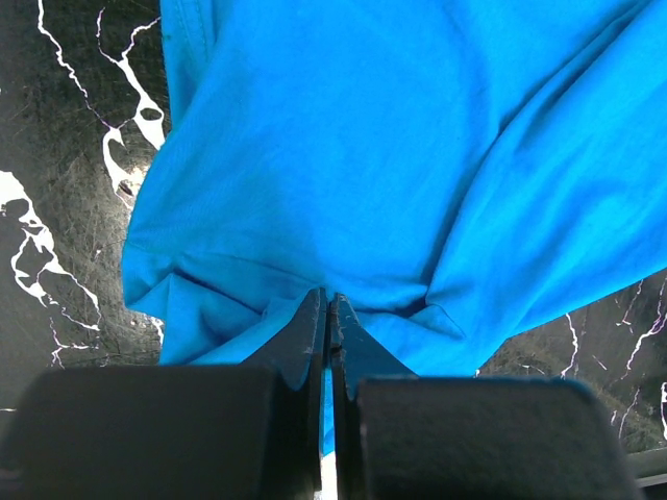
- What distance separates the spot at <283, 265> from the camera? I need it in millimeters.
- approximately 180 mm
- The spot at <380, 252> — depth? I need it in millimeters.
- approximately 189 mm
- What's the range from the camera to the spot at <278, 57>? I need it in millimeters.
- approximately 157 mm
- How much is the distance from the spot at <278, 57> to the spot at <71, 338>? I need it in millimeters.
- approximately 141 mm
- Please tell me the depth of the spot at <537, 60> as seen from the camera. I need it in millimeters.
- approximately 181 mm
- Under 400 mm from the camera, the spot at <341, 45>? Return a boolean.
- true
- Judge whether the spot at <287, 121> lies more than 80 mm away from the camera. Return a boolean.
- true
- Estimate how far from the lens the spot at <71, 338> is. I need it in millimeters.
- approximately 165 mm
